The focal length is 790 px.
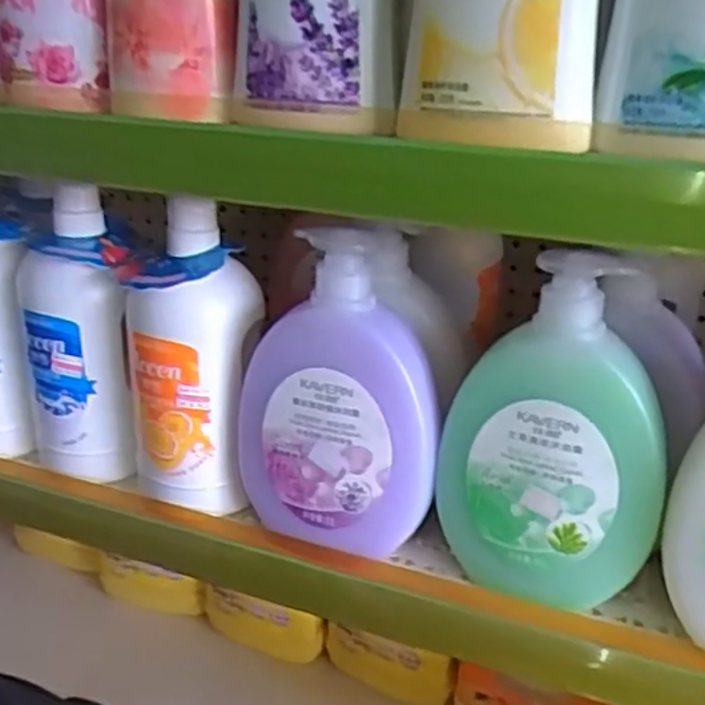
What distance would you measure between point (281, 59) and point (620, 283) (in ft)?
0.780

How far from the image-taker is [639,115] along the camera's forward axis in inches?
15.80

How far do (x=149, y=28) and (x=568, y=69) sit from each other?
24.8 cm

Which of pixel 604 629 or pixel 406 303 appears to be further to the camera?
pixel 406 303

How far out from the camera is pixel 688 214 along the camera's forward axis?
1.152 ft

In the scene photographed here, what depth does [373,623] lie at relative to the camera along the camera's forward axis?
0.517m

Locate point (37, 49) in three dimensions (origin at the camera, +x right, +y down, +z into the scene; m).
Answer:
(-0.200, -0.193, 0.502)

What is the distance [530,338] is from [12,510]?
0.426 meters

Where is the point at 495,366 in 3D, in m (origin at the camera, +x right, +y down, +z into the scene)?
(0.088, 0.009, 0.484)

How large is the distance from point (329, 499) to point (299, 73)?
0.267 m

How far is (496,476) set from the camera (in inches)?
19.33

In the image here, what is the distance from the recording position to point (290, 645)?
877 mm

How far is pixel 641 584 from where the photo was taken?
0.511m

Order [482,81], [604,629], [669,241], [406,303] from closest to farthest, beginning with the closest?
1. [669,241]
2. [482,81]
3. [604,629]
4. [406,303]

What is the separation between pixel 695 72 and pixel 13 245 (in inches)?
18.64

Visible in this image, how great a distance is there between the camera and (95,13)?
1.683ft

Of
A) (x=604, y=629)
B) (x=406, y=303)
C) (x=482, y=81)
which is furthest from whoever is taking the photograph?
(x=406, y=303)

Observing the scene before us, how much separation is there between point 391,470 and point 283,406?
0.268 feet

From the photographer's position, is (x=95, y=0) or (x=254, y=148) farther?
(x=95, y=0)

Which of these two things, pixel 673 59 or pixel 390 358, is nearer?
pixel 673 59

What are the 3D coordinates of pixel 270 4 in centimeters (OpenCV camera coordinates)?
(-4.7, -20.2, 45.8)

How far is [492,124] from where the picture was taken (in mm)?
401

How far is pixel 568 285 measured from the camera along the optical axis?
17.85 inches
